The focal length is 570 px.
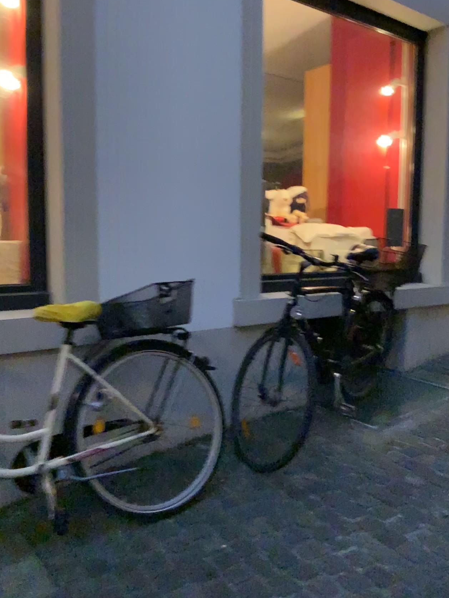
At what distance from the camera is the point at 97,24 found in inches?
97.8

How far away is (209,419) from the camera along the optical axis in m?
2.99

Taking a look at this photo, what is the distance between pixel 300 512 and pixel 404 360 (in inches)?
90.0

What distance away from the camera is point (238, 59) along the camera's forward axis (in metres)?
2.98

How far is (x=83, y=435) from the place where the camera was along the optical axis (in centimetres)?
239

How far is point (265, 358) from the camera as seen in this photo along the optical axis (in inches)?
124

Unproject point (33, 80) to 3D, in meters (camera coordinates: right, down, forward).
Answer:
(-0.82, -0.93, 2.39)

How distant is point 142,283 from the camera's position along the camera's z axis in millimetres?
2737

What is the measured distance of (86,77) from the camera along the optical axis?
2.49m

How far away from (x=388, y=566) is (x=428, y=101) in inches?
137

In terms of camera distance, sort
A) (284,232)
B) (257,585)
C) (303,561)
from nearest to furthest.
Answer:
1. (257,585)
2. (303,561)
3. (284,232)

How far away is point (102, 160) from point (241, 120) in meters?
0.83

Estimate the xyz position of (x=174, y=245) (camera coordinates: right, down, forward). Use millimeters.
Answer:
(-252, -269, 2862)

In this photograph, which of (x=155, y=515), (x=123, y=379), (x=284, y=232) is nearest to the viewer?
(x=155, y=515)

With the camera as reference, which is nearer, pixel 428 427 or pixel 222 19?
pixel 222 19

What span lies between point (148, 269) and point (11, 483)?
1128mm

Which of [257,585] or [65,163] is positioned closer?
[257,585]

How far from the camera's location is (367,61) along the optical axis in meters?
4.67

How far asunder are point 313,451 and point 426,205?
237 centimetres

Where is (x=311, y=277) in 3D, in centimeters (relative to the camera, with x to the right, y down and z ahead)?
(50, -12, 329)

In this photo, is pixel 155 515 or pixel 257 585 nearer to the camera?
pixel 257 585

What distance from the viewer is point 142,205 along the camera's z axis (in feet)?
8.95

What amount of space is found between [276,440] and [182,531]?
0.89 meters
